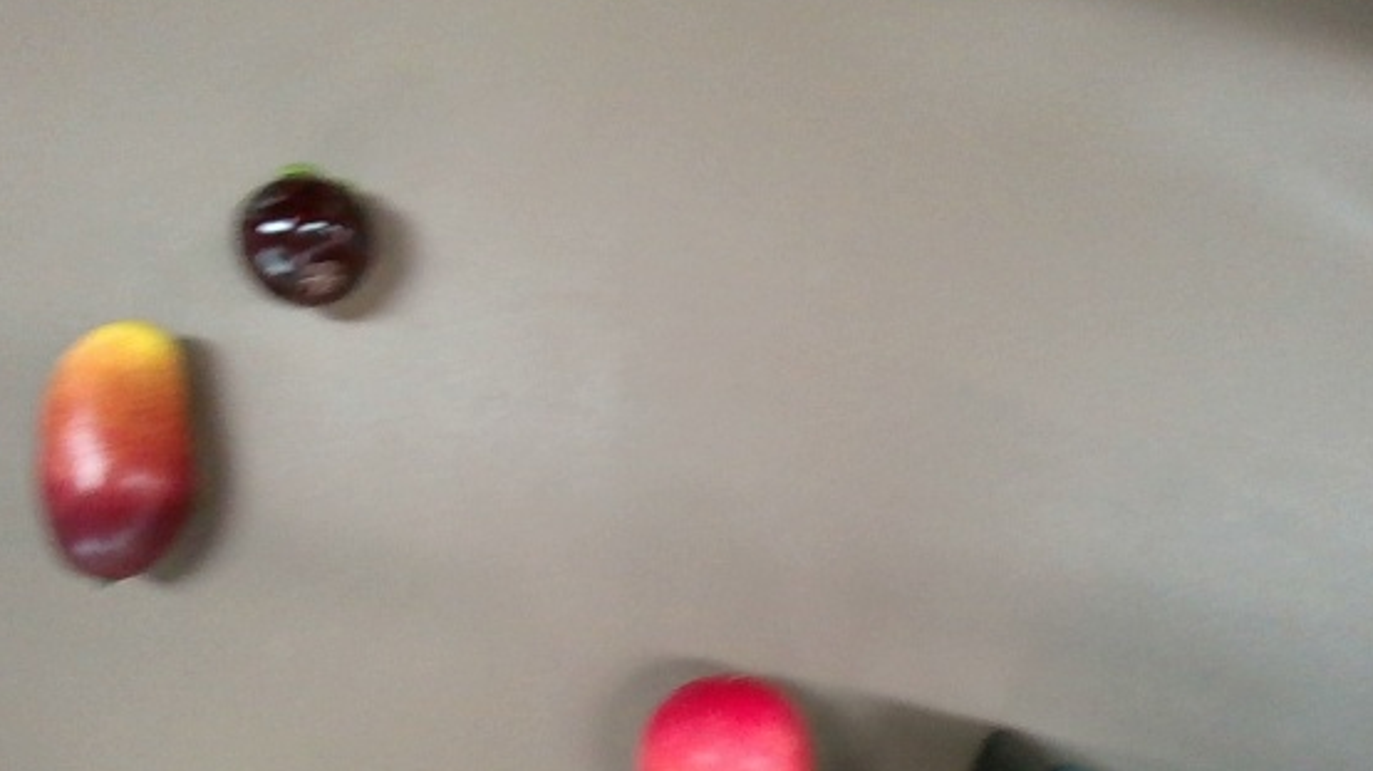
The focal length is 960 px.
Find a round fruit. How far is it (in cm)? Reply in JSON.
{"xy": [727, 769], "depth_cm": 38.3}
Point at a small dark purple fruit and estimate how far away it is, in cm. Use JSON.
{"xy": [303, 239], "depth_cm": 42.3}
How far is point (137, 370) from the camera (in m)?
0.439
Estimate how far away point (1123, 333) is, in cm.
43.6
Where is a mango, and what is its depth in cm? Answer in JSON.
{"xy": [117, 447], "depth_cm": 43.0}
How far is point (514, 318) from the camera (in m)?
0.463
